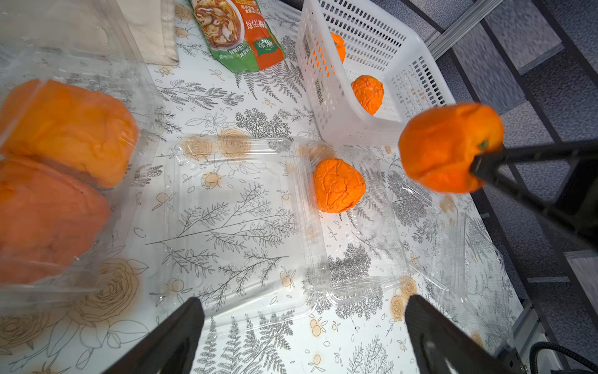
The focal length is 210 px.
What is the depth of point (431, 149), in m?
0.177
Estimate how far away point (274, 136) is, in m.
0.297
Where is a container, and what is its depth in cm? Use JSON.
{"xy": [67, 42], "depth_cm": 19.8}
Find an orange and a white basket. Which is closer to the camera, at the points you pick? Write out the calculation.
Orange: pixel (339, 182), depth: about 25.2 cm
White basket: pixel (387, 51), depth: about 47.8 cm
Depths: 25.2 < 47.8
Closer: orange
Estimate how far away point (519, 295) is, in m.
0.532
